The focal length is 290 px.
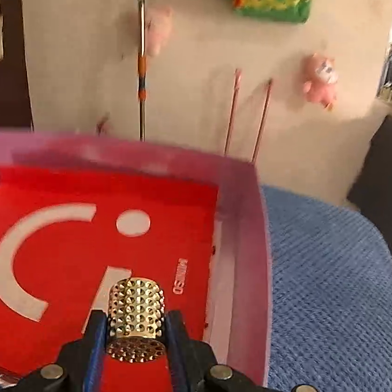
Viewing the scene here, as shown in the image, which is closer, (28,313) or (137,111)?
(28,313)

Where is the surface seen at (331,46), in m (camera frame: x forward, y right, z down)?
(1.084, 0.648, -0.698)

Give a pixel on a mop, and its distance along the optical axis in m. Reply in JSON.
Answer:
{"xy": [142, 57], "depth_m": 1.095}

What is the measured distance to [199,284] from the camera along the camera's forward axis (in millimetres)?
225

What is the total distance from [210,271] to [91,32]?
52.39 inches

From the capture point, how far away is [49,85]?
1305 mm

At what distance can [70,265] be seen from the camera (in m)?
0.221

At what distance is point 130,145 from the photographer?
0.276 meters

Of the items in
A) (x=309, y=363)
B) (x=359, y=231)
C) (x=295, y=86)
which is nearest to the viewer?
(x=309, y=363)

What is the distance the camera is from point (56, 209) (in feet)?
0.897

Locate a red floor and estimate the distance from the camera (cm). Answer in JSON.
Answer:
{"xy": [87, 277], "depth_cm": 21.4}

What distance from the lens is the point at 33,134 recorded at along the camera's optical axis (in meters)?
0.274

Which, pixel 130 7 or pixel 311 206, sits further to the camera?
pixel 130 7

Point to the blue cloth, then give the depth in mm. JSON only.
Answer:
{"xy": [344, 319], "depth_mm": 225}

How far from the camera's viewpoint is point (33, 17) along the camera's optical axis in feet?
3.539

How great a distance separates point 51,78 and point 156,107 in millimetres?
583

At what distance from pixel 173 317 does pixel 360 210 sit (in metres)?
1.553

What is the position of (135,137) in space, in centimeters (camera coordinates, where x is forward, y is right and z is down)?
(145.1, -30.2, -30.6)

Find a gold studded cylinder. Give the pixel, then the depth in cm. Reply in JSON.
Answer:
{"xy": [136, 319], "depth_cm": 10.3}

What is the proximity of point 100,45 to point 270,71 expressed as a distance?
0.784m

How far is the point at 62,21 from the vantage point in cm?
110.4
